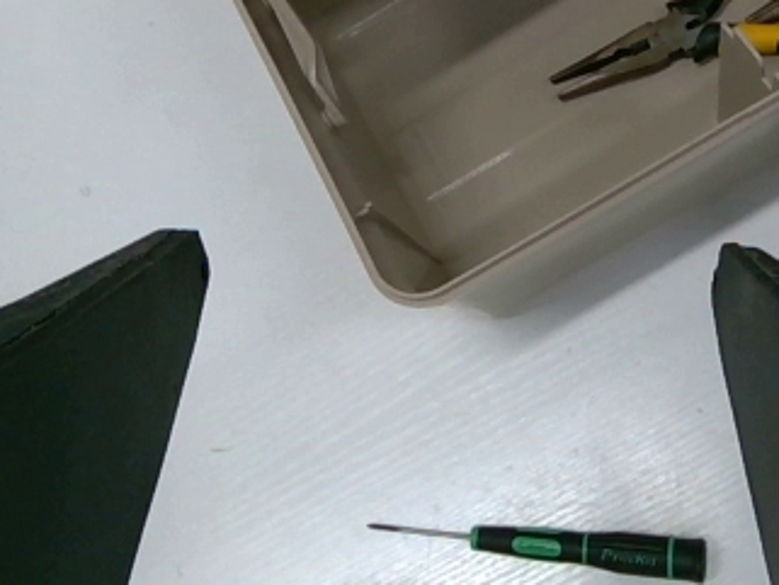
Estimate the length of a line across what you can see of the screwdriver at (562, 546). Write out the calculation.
True size ≈ 14.6 cm
Edges: (369, 527), (705, 561)
Size in pixels = √((705 − 369)² + (561 − 527)²) = 338 px
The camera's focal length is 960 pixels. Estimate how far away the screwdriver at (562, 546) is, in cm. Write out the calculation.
Distance = focal length × true size ÷ size in pixels = 960 × 14.6 ÷ 338 = 41.5 cm
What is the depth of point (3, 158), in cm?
54.2
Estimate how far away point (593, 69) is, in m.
0.469
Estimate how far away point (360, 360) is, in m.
0.452
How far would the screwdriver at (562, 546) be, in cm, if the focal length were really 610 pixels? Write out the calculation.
Distance = focal length × true size ÷ size in pixels = 610 × 14.6 ÷ 338 = 26.3 cm
